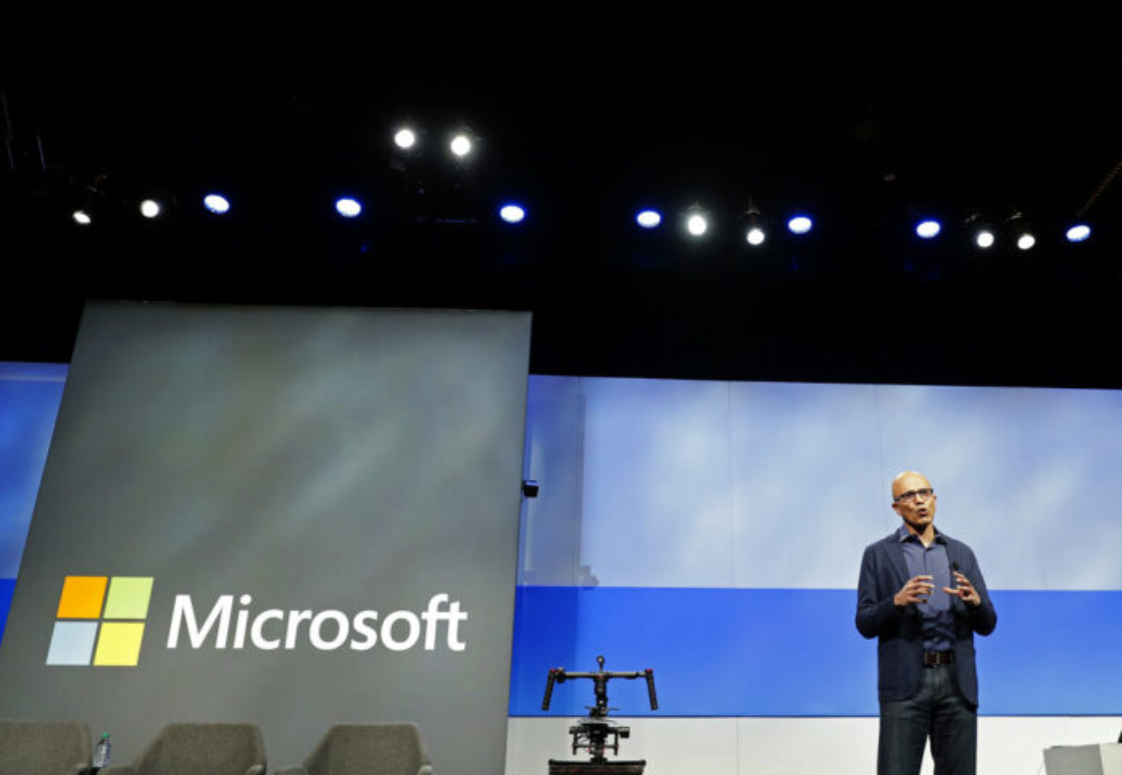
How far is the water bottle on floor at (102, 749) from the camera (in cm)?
487.5
